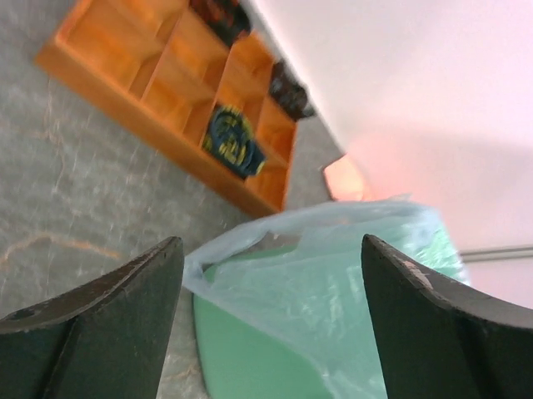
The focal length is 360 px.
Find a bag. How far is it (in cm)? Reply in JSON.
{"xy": [292, 291], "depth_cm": 29.9}
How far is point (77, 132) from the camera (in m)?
0.354
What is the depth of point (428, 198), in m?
0.952
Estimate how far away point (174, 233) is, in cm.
42.7
